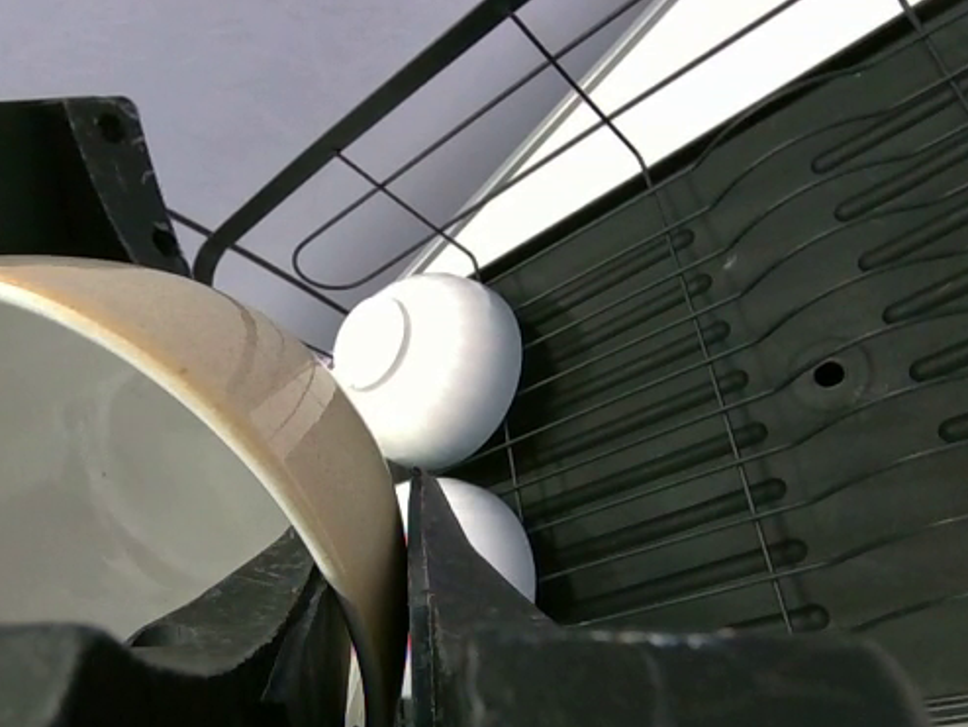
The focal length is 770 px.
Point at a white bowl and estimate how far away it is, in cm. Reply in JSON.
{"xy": [428, 351], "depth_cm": 41.2}
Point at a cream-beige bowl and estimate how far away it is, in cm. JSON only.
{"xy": [14, 439], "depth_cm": 15.2}
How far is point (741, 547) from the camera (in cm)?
35.6
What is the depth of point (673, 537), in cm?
38.0
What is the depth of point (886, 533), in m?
0.319
